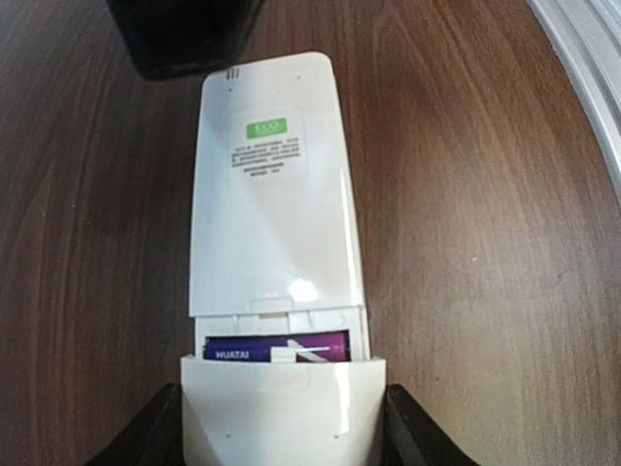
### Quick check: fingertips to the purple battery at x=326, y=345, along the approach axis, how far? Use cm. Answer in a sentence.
The forward offset of the purple battery at x=326, y=345 from the gripper's fingertips along the approach axis is 1.3 centimeters.

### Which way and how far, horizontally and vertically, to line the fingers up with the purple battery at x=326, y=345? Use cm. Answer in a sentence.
To line the gripper up with the purple battery at x=326, y=345, it should move 1.2 centimeters to the right and 1.1 centimeters up.

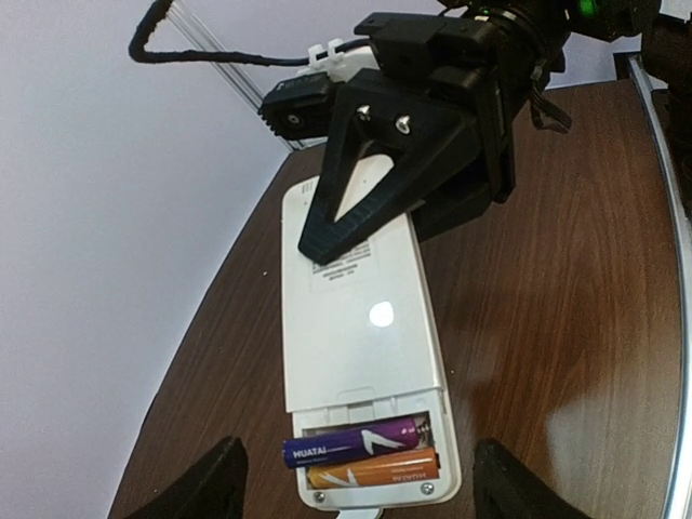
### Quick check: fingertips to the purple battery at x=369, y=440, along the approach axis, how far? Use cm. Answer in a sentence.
The forward offset of the purple battery at x=369, y=440 from the gripper's fingertips along the approach axis is 1.1 centimeters.

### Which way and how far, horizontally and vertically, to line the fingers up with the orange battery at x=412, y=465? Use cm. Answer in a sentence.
To line the gripper up with the orange battery at x=412, y=465, it should move 1.6 centimeters to the right and 0.7 centimeters down.

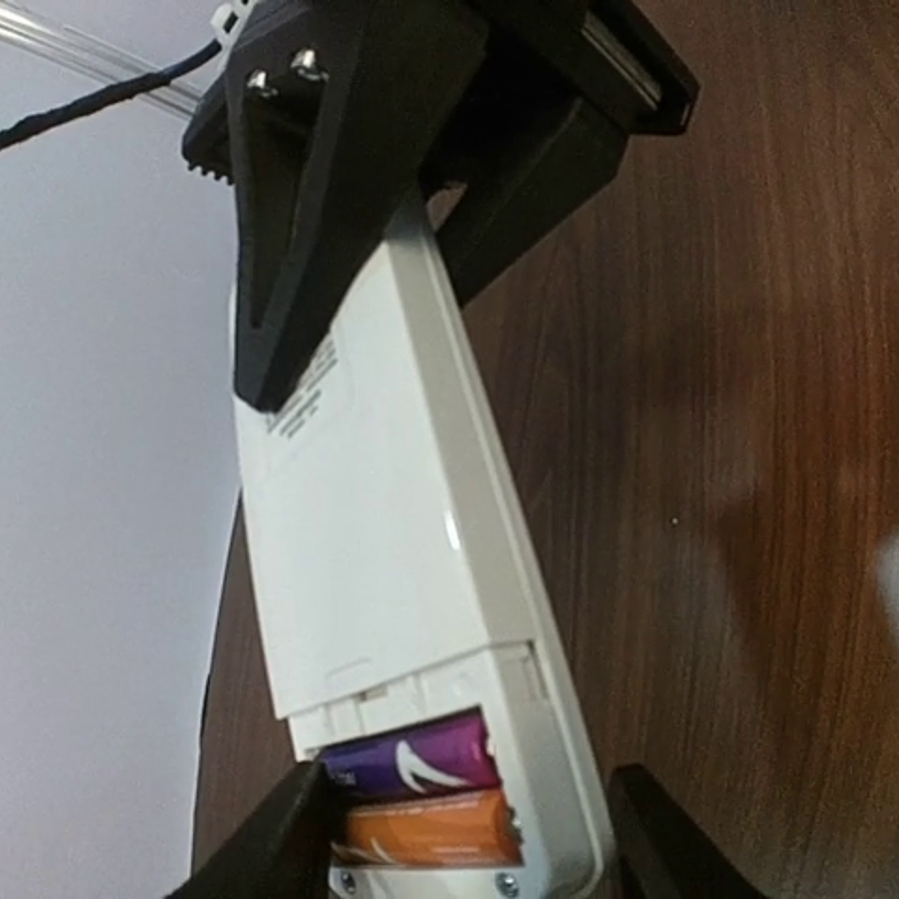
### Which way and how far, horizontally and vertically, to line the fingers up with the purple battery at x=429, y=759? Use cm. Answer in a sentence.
To line the gripper up with the purple battery at x=429, y=759, it should move 0.6 centimeters to the left and 1.8 centimeters up.

